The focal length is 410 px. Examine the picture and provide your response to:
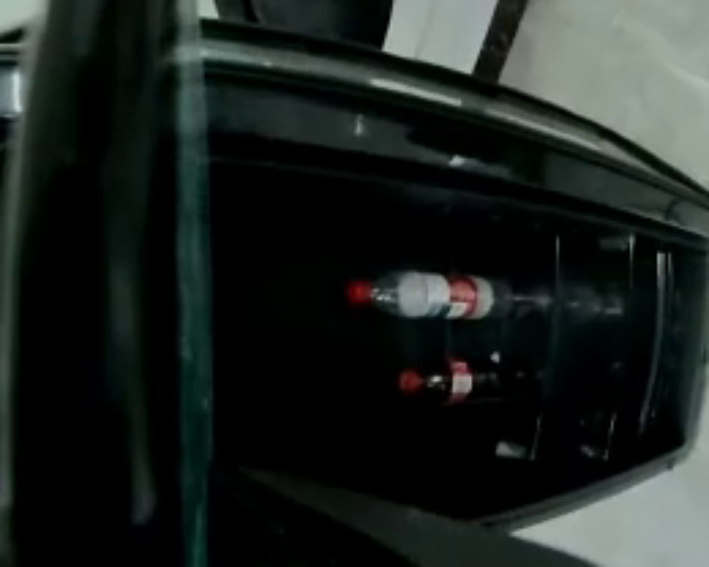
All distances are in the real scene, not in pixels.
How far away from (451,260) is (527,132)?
1.076ft

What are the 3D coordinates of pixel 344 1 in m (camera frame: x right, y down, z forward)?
(0.016, -0.625, 0.837)

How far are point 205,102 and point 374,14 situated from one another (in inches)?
33.17

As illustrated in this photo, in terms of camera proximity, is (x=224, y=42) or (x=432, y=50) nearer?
(x=224, y=42)

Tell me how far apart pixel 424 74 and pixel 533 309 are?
404 millimetres

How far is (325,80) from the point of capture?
0.263 m

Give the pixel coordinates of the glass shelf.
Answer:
(99,121)

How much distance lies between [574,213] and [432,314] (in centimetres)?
23.8

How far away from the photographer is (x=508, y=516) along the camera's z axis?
1.419 ft

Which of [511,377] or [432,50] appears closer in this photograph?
[511,377]

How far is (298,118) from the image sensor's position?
10.52 inches

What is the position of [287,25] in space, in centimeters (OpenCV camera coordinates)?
(-12.4, -61.4, 88.7)

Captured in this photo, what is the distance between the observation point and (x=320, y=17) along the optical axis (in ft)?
2.803

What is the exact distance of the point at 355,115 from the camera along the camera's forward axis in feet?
0.919

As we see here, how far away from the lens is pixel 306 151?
30.2cm

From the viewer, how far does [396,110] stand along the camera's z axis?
287mm

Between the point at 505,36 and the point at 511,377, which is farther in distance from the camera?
the point at 505,36

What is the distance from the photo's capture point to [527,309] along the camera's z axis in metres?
0.694
